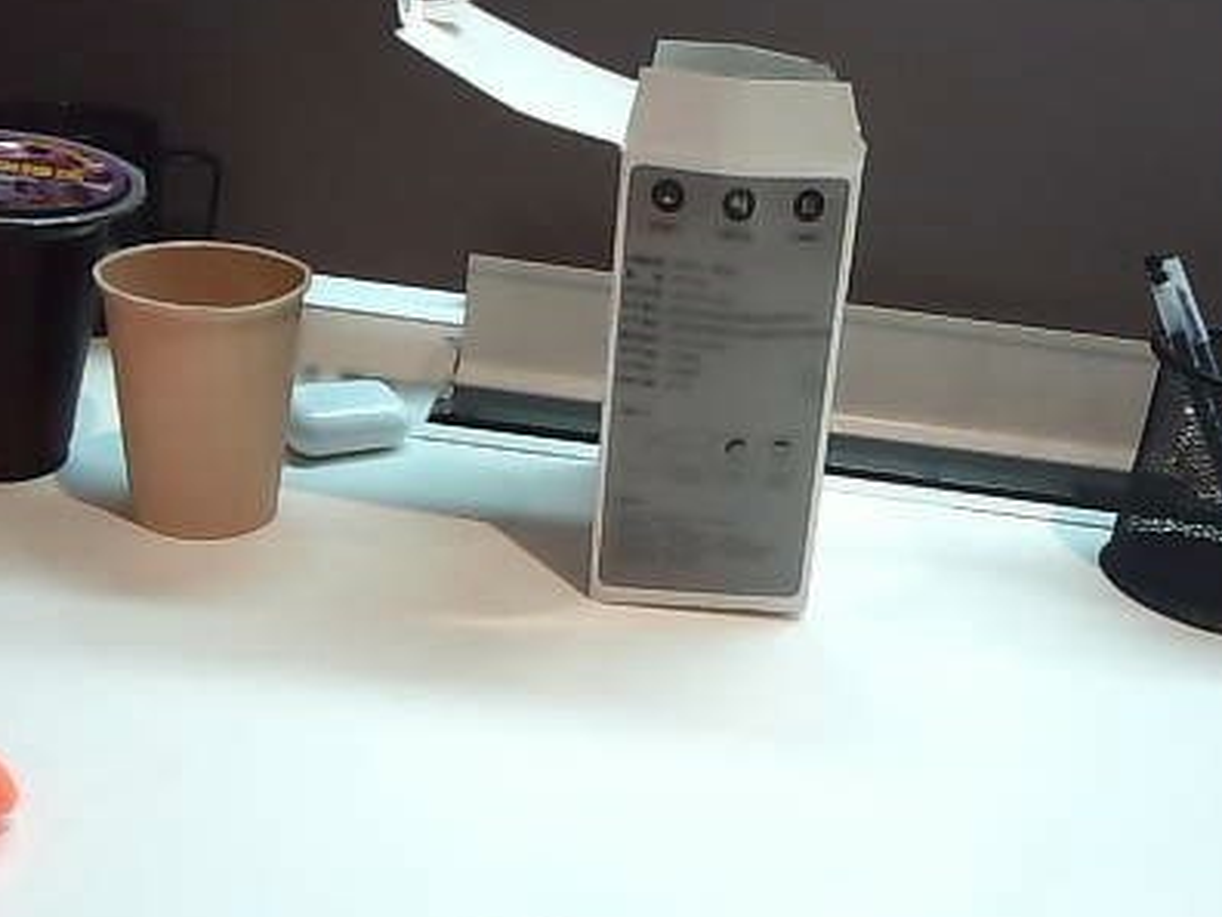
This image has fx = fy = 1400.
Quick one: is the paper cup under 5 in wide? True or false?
True
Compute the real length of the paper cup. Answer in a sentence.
The real-world length of the paper cup comes to approximately 4.4 in.
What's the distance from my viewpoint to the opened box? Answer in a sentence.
The camera sees the opened box at a depth of 18.4 in.
